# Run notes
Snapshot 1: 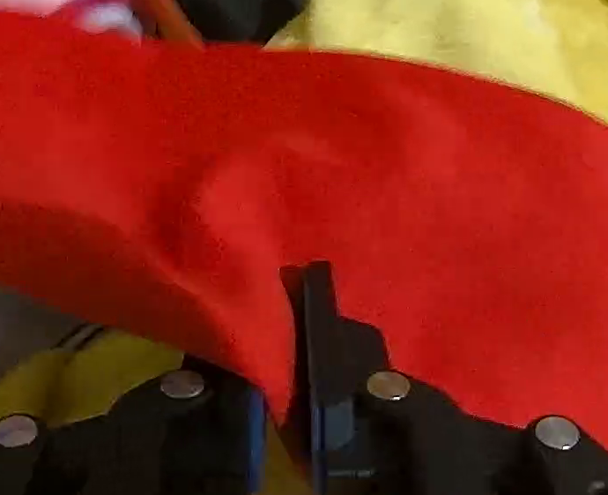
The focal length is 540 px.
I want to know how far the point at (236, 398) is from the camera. 0.083 m
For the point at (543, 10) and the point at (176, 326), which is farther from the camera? the point at (543, 10)
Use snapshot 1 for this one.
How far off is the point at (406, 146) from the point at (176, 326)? 0.074 m
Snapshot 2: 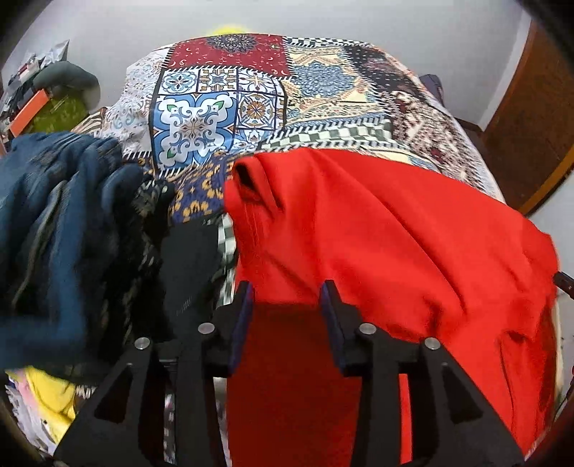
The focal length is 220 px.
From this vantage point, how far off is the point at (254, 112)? 0.296 m
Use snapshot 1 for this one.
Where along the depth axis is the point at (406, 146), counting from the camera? 0.133 m
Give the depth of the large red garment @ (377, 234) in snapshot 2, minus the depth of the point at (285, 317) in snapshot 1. 0.040 m
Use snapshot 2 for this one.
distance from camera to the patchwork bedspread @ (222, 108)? 0.275 m
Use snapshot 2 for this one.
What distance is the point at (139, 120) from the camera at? 0.244 m
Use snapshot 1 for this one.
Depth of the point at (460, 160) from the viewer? 0.134 m
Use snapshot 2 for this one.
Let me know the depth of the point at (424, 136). 0.284 m
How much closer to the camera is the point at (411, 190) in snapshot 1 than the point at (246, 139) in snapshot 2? 0.173 m
